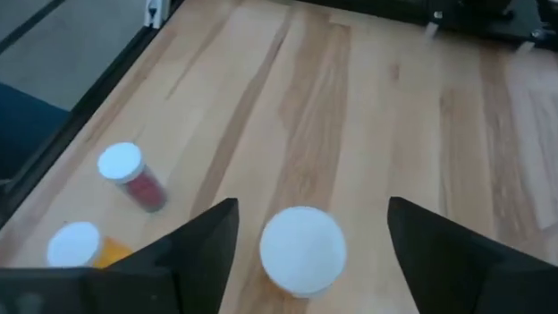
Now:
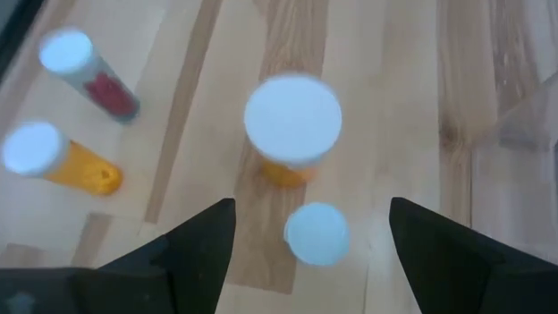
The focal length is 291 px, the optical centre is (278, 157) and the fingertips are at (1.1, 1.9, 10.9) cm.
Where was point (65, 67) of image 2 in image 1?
[117, 175]
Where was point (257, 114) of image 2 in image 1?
[272, 242]
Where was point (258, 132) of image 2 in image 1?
[271, 259]
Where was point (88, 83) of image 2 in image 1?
[130, 185]
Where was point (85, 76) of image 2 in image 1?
[130, 180]
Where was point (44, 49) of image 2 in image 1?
[101, 157]
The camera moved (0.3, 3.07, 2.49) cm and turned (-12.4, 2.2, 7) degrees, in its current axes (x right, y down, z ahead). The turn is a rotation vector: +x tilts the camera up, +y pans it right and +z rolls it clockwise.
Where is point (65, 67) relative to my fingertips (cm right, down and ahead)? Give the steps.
Same point in image 1: (117, 175)
Lens distortion: small
With the camera's turn undone = (117, 175) rotated by (12.4, -2.2, -7) degrees = (101, 132)
Disparity in y = 132 − 67 = 65 px
Pixels from centre = 132 − 157 = -25 px
Depth = (focal length × move down − pixels from centre × move ahead) ÷ disparity = (291 × 3.07 − (-25) × 2.49) ÷ 65 = (893.37 − (-62.25)) ÷ 65 = 955.62 ÷ 65 = 14.7 cm
Right of the camera ≈ -10.9 cm
Down from the camera ≈ -4.6 cm
Offset = (right, down, depth) − fingertips = (-10.9, -4.6, 14.7) − (1.1, 1.9, 10.9) = (-12.0, -6.5, 3.8) cm
Would closing now pinch that exact spot? no
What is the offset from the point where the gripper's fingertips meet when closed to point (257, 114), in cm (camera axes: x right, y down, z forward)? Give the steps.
Same point in image 1: (272, 242)
Lens distortion: small
With the camera's turn undone = (272, 242) rotated by (12.4, -2.2, -7) degrees = (267, 178)
Disparity in y = 178 − 114 = 64 px
Pixels from centre = 178 − 157 = 21 px
Depth = (focal length × move down − pixels from centre × move ahead) ÷ disparity = (291 × 3.07 − 21 × 2.49) ÷ 64 = (893.37 − 52.29) ÷ 64 = 841.08 ÷ 64 = 13.1 cm
Right of the camera = (x − centre x) × depth ÷ focal length = (257 − 278) × 13.1 ÷ 291 = -0.9 cm
Down from the camera = (y − centre y) × depth ÷ focal length = (114 − 157) × 13.1 ÷ 291 = -1.9 cm
Offset = (right, down, depth) − fingertips = (-0.9, -1.9, 13.1) − (1.1, 1.9, 10.9) = (-2.0, -3.8, 2.2) cm
Would closing now pinch that exact spot? no
